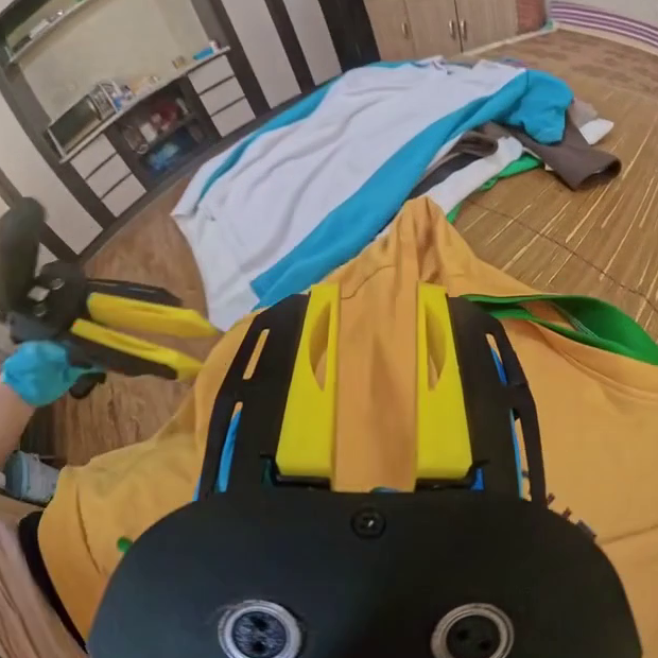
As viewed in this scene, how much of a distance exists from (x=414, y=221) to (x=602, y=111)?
0.626 m

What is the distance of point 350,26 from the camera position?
184.6cm

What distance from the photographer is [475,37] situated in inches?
39.16

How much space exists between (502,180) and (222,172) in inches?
21.23

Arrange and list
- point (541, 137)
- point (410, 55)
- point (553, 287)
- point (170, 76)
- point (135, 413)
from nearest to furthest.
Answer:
1. point (553, 287)
2. point (541, 137)
3. point (135, 413)
4. point (410, 55)
5. point (170, 76)

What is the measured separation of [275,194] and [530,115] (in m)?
0.430

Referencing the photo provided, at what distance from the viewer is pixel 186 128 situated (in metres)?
2.254

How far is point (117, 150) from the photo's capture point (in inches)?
78.66

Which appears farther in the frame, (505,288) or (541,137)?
(541,137)

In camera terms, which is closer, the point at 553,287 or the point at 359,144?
the point at 553,287

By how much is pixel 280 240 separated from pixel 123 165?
2.849 m

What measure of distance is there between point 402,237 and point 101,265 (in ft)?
9.679

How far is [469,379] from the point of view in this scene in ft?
0.250

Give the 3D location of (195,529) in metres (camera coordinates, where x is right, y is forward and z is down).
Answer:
(-0.027, 0.049, 0.040)

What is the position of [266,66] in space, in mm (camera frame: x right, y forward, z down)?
(-674, 2080, -2421)

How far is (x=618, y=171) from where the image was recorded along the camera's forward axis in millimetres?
256

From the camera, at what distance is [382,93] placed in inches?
20.24

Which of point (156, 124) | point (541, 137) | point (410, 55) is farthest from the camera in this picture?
point (156, 124)

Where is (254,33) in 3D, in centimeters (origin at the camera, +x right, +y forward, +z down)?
(-79.0, 180.0, -260.9)

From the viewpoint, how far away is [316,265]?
33.2cm

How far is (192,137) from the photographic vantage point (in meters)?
2.334

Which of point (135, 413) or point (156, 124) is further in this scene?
point (156, 124)

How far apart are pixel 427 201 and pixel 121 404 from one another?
161.0cm
